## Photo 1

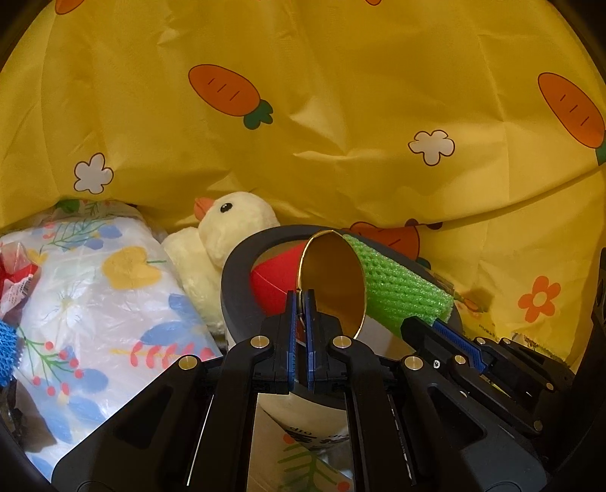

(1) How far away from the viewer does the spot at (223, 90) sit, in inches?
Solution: about 12.3 in
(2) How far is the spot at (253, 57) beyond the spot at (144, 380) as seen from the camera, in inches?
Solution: about 4.6 in
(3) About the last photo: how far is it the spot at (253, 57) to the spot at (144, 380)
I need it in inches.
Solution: about 15.9 in
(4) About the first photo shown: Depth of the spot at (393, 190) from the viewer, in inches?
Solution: about 11.9 in
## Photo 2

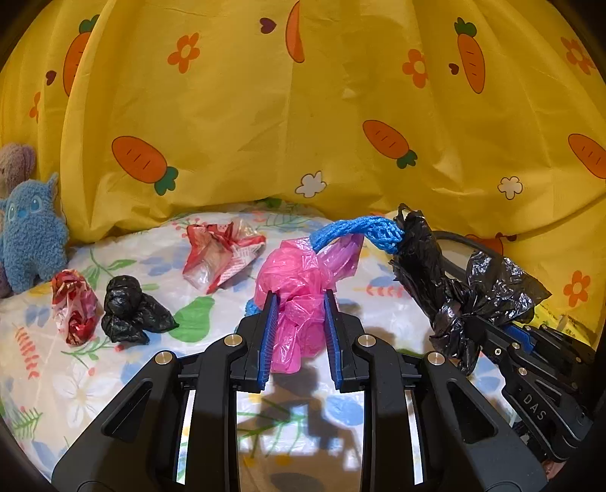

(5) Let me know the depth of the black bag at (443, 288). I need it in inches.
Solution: about 5.6 in
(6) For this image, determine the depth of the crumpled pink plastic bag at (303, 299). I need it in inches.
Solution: about 4.4 in
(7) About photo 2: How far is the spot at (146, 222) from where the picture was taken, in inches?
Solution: about 15.2 in
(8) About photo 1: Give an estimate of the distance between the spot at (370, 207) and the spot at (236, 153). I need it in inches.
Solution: about 10.3 in
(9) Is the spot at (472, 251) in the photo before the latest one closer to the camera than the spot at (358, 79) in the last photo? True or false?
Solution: true
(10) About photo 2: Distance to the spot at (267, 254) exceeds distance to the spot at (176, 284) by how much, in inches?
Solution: about 3.1 in
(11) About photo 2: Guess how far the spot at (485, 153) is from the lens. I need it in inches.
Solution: about 14.6 in
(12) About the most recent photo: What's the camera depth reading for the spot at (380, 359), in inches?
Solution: about 2.5 in
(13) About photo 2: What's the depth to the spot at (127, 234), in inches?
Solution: about 14.3 in
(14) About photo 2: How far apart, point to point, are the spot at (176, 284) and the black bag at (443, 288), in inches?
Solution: about 13.0 in
